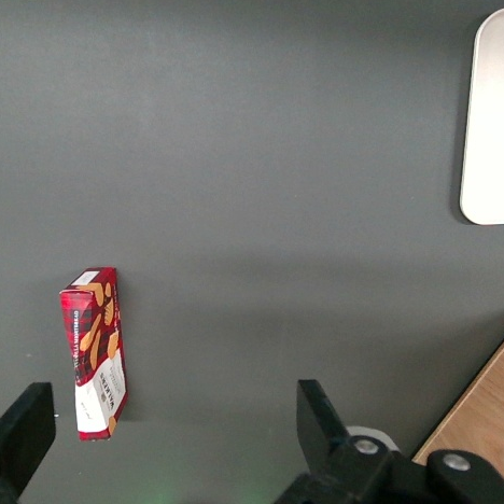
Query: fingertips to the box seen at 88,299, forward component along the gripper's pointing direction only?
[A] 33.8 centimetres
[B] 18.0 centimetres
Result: [A]
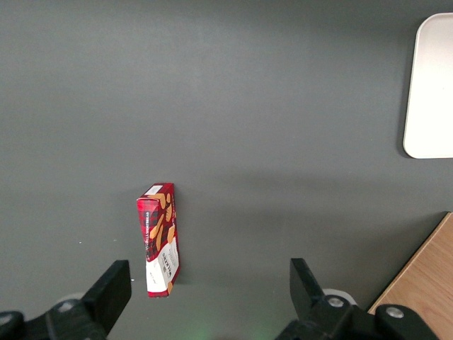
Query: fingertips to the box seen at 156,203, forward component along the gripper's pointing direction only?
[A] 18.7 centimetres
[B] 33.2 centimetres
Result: [B]
